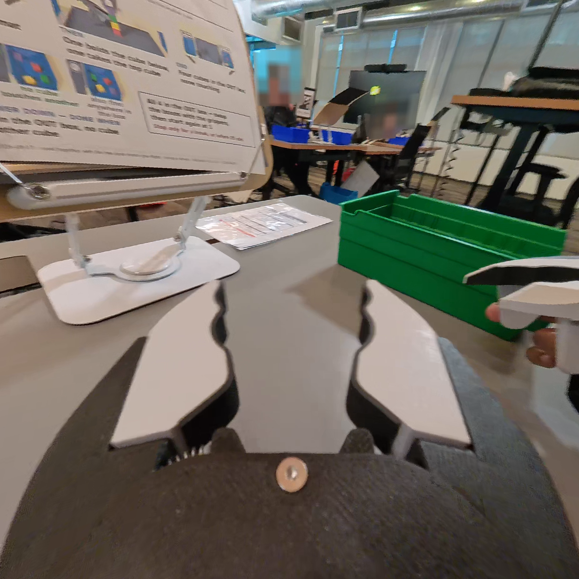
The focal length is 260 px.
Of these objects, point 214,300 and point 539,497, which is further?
point 214,300

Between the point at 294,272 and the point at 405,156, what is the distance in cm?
351.4

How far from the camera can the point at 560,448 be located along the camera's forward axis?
20.7cm

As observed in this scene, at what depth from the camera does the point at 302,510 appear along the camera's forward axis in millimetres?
44

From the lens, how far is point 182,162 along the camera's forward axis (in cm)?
27.0

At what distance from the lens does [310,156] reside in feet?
7.811

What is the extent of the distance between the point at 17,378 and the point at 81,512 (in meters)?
0.262

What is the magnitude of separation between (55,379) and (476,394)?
0.300 metres

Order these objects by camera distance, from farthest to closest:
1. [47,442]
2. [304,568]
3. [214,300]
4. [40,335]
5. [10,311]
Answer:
1. [10,311]
2. [40,335]
3. [47,442]
4. [214,300]
5. [304,568]

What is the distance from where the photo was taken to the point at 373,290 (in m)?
0.112

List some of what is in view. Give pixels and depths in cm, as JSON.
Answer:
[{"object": "green bin", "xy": [440, 242], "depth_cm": 32.1}, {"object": "white document stand", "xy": [130, 278], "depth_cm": 35.1}, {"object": "instruction sheet", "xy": [120, 70], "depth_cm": 23.5}, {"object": "grey table", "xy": [288, 373], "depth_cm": 25.2}, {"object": "laminated sheet", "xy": [261, 221], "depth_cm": 60.4}]

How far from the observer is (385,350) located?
8.1 cm

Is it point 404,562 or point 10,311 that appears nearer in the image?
point 404,562

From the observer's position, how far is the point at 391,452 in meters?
0.065

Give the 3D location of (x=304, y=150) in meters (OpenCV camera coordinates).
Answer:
(0.136, -1.226, 2.334)

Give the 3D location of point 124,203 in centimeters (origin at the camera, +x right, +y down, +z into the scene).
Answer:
(-15.5, -8.2, 25.4)

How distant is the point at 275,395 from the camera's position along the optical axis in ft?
0.755

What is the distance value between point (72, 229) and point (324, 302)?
0.293 metres
